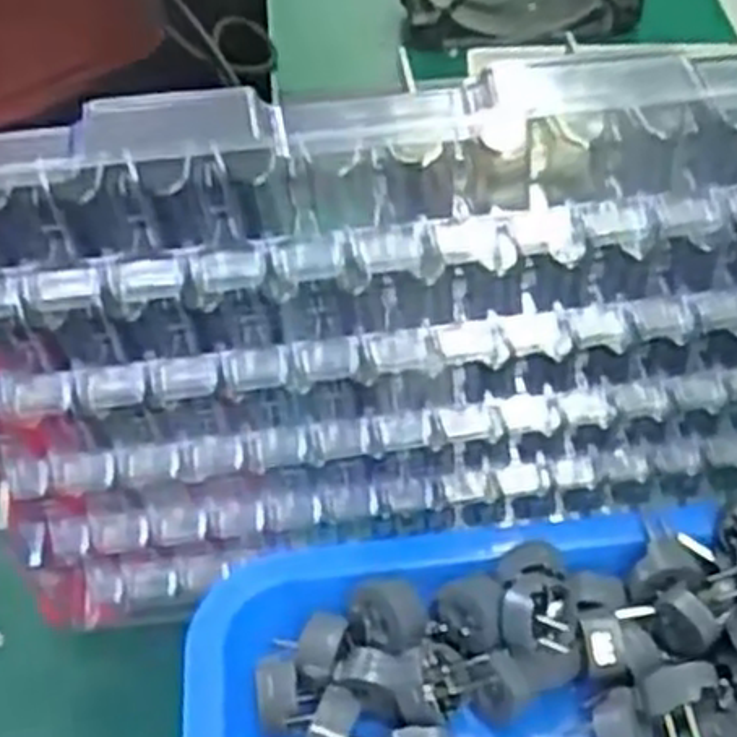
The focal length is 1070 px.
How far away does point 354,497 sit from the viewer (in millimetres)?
387

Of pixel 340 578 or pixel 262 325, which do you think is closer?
pixel 262 325

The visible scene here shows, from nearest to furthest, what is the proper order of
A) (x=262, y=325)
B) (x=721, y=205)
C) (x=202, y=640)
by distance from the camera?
(x=721, y=205) < (x=262, y=325) < (x=202, y=640)

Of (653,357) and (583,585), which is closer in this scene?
(653,357)

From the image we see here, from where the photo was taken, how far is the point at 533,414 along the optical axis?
13.89 inches

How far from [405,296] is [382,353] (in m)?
0.019

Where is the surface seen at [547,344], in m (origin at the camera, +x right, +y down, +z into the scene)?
(0.055, -0.007, 0.322)

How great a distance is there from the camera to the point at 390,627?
1.252 feet

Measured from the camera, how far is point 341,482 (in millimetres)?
383

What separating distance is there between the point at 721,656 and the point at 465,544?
105 millimetres

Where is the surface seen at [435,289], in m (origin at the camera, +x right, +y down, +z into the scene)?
(0.020, -0.022, 0.310)

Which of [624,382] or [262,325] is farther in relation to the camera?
[624,382]

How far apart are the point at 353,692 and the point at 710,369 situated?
0.168m

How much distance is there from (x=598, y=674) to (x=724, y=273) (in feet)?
0.496

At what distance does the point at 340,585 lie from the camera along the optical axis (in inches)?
15.69

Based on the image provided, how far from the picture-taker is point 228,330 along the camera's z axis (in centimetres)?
31.3

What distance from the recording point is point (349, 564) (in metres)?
0.402

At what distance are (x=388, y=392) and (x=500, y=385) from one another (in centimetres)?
3.6

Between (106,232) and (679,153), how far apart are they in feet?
0.472

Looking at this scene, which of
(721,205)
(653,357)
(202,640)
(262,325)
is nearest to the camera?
(721,205)

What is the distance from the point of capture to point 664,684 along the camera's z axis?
1.148 ft

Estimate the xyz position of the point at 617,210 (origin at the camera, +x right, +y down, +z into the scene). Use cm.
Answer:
(6.6, -4.1, 28.2)

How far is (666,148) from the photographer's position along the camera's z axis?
27.1 cm
